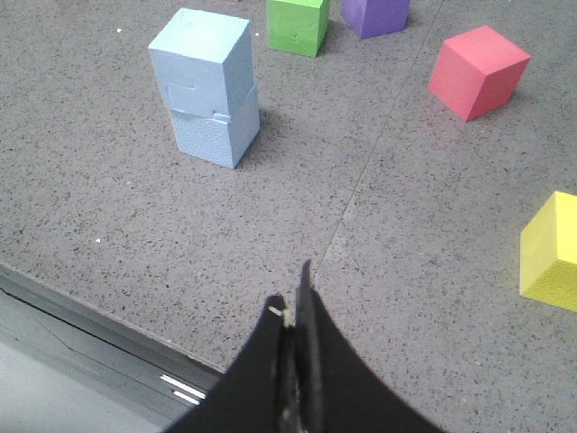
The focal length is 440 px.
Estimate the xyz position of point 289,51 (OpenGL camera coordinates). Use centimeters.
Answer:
(0.5, 18.3, -52.8)

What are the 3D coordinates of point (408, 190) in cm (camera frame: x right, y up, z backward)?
(11.3, 1.4, -41.0)

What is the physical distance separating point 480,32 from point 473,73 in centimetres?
6.0

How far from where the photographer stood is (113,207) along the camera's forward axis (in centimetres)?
39.3

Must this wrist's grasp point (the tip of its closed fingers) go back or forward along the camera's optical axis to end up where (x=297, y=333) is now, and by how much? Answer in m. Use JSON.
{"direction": "back", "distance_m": 0.020}

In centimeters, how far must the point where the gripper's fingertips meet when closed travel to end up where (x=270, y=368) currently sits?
3.8

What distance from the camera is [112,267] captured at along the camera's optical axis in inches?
14.09

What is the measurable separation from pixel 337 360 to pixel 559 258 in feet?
0.93

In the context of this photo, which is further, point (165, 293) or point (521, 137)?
point (521, 137)

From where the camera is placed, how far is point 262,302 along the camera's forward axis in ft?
1.12

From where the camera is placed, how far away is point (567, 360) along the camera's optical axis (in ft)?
1.05

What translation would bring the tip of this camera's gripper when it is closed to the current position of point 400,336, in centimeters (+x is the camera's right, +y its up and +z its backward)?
(8.2, -6.5, -21.3)

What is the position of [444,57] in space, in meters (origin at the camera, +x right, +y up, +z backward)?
(0.161, 0.151, -0.454)

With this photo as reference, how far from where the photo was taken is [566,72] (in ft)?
1.70

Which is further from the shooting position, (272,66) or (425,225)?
(272,66)

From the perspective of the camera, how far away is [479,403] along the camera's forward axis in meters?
0.30

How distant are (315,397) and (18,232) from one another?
1.251 feet

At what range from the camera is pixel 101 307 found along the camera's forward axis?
1.107ft

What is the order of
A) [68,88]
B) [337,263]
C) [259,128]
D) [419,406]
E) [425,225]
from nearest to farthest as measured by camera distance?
[419,406] → [337,263] → [425,225] → [259,128] → [68,88]

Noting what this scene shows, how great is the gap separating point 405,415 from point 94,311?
1.054ft

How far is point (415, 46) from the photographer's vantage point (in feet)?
1.77

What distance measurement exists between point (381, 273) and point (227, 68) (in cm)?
20.2

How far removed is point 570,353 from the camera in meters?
0.33

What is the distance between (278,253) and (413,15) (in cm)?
39.6

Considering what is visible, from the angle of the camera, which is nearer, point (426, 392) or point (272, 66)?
point (426, 392)

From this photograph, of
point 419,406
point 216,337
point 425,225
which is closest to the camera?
point 419,406

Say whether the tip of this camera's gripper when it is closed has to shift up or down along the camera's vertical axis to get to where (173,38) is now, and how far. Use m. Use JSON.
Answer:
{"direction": "up", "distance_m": 0.161}
